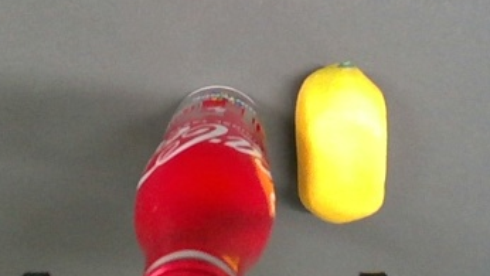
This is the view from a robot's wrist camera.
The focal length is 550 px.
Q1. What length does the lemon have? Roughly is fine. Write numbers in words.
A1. eight centimetres

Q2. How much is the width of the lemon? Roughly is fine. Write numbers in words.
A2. four centimetres

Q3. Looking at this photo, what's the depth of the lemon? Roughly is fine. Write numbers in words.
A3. twenty-six centimetres

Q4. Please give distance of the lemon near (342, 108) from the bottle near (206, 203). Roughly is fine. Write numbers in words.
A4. eleven centimetres

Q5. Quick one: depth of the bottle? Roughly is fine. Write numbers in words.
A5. seventeen centimetres

